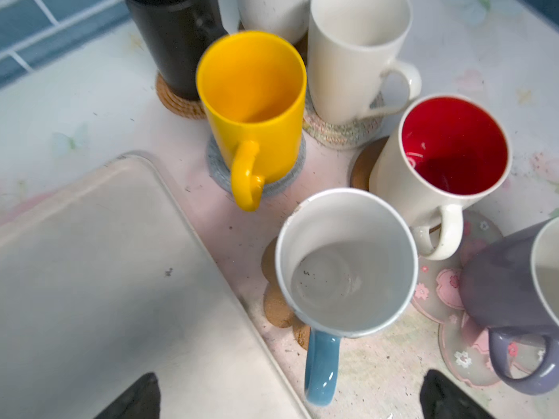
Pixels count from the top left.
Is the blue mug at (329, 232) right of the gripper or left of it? Right.
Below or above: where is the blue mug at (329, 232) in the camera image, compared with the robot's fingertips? Above.
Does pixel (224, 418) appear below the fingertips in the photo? Yes.
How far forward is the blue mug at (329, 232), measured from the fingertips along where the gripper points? About 12.9 cm.
